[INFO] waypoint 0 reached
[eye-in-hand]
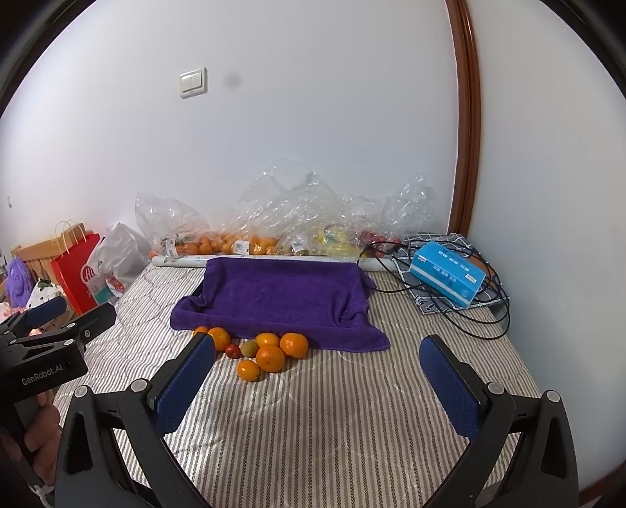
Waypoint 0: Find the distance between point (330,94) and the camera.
520 mm
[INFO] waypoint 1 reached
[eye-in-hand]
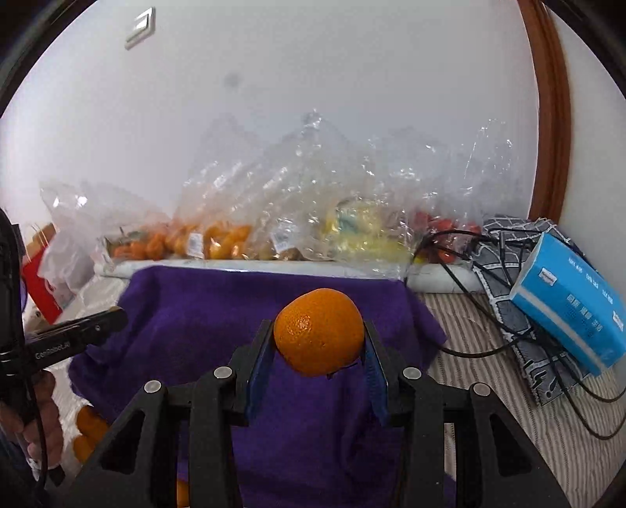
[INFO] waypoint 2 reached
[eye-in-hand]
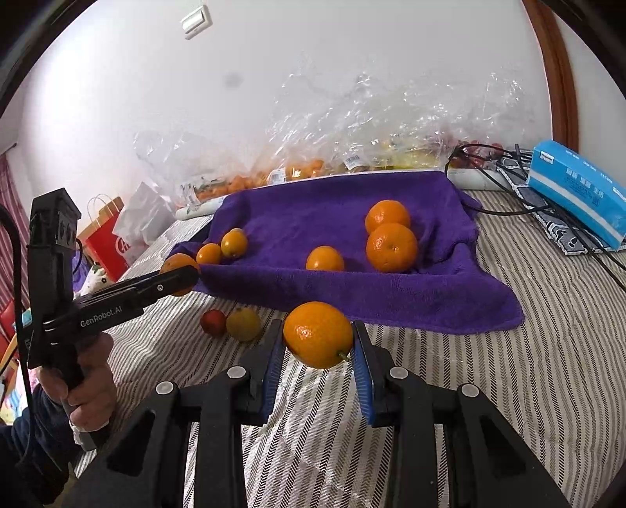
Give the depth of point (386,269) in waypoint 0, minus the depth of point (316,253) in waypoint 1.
248 mm
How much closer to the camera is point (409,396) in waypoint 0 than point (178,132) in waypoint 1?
48 mm
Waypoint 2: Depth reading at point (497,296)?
128 mm
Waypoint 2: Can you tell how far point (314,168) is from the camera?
425 mm
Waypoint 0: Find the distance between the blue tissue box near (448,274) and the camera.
429 mm
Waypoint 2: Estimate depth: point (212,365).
174 mm
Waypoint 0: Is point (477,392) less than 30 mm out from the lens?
No
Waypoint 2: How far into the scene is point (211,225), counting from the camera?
340 mm
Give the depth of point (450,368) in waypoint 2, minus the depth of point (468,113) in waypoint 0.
-367 mm
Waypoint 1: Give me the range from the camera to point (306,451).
130 mm
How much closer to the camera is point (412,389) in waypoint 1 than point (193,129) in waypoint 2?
444 mm
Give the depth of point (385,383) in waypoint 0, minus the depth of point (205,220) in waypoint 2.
-152 mm
